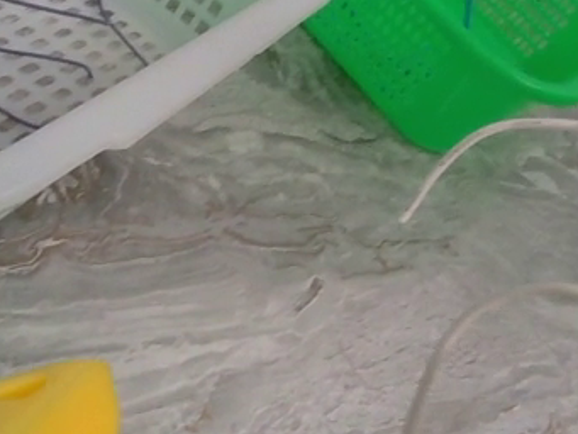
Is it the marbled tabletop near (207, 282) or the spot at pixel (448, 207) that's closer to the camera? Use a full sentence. Out of the marbled tabletop near (207, 282) and the spot at pixel (448, 207), closest to the camera is the marbled tabletop near (207, 282).
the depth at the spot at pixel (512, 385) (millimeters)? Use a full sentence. Along the camera's viewing axis, the spot at pixel (512, 385) is 337 millimeters out.
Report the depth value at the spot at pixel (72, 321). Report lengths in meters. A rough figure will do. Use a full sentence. The camera is separated from the spot at pixel (72, 321) by 0.26 meters.
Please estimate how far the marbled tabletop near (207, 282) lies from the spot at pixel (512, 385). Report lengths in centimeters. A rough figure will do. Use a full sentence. The estimated distance from the spot at pixel (512, 385) to the marbled tabletop near (207, 282) is 16 centimeters.
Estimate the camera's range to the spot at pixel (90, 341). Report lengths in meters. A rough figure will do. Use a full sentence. From the viewpoint of this photo, the spot at pixel (90, 341) is 0.26 meters away.
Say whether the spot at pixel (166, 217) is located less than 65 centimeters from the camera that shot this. Yes
